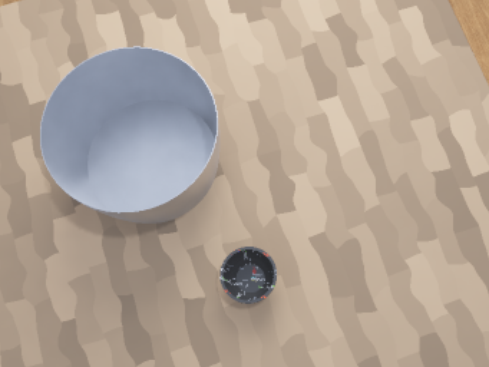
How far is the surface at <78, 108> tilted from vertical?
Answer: 7°.
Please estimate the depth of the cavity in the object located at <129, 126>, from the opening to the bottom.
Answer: 0.13 m.
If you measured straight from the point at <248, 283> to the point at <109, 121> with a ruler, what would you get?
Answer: 0.35 m.
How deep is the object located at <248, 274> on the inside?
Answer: 0.04 m.
